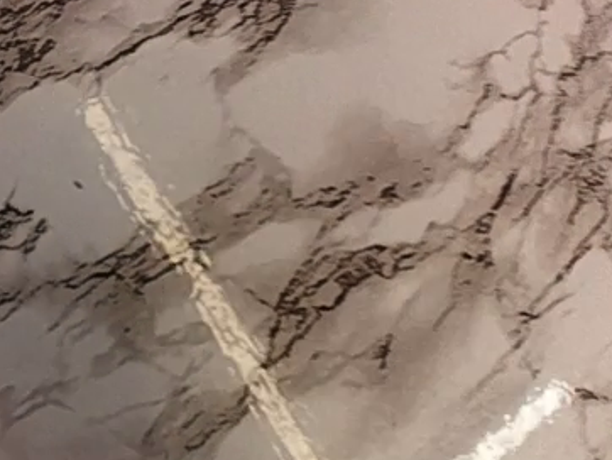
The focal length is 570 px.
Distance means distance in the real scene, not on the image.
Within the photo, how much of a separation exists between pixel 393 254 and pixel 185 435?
6.1 centimetres

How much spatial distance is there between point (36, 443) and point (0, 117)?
0.235 feet

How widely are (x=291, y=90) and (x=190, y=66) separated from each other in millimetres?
24

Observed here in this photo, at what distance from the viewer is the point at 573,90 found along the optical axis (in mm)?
153

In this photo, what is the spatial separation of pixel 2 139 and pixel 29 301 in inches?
1.43

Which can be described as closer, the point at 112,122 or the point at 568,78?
the point at 112,122

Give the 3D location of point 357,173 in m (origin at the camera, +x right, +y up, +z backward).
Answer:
(0.012, 0.013, -0.130)

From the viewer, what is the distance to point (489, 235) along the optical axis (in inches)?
5.42

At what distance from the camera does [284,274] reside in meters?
0.123

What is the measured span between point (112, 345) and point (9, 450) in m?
0.033

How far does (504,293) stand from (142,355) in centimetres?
8.8

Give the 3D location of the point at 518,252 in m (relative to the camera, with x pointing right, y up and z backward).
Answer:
(0.054, -0.005, -0.139)

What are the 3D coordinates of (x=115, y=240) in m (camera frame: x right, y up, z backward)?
(-0.040, -0.002, -0.115)

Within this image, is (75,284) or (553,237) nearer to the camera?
(75,284)

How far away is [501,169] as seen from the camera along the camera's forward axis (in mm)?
141

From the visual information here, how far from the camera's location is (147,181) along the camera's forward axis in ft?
0.387

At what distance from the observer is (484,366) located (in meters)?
0.133

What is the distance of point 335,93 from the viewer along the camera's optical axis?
0.433ft

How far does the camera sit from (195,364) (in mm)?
115

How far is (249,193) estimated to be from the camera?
0.405 ft

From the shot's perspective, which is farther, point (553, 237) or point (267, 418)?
point (553, 237)
